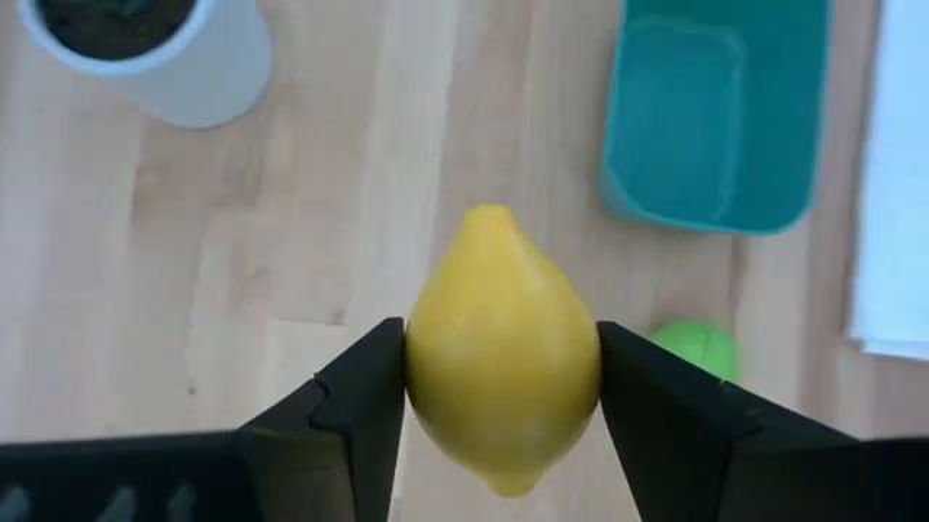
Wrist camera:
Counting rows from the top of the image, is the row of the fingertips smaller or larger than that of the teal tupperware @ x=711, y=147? larger
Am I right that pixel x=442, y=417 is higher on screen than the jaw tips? no
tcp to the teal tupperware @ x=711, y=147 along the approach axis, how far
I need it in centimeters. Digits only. 21
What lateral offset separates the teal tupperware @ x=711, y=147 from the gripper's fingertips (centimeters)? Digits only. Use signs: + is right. +14
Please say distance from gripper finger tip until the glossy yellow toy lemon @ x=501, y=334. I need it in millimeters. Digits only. 23
